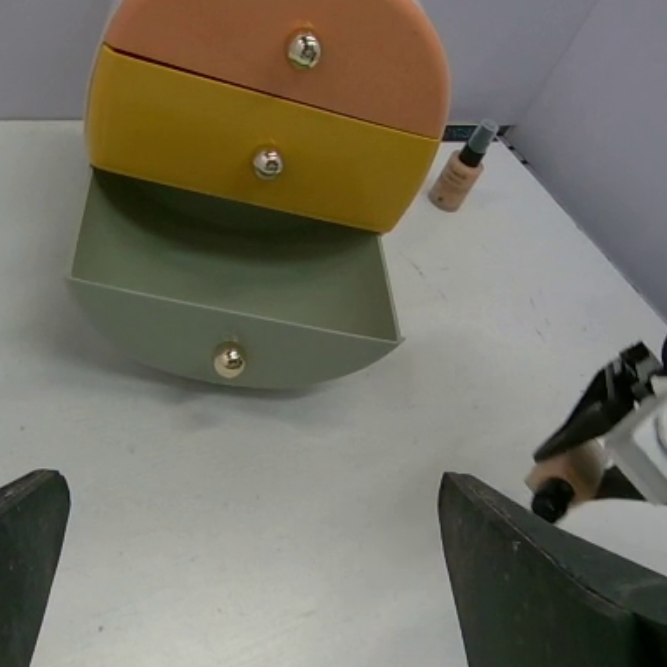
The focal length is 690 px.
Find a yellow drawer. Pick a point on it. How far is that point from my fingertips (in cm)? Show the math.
Where the fingertips would meet: pixel (249, 487), depth ≈ 14.9 cm
Yellow drawer: pixel (169, 126), depth ≈ 42.8 cm
Ahead = object depth - fingertip depth = 42.8 - 14.9 = 27.9 cm
Right of the fingertips ≈ -6.0 cm
Down from the fingertips ≈ -19.5 cm
Distance = sqrt(ahead^2 + right^2 + down^2) = sqrt(27.9^2 + (-6.0)^2 + (-19.5)^2) = 34.6 cm
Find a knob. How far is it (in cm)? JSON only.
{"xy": [305, 47], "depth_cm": 38.5}
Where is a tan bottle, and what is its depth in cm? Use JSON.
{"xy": [464, 168], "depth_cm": 69.8}
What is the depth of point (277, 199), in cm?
47.4
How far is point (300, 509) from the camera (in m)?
0.461
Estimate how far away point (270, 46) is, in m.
0.390
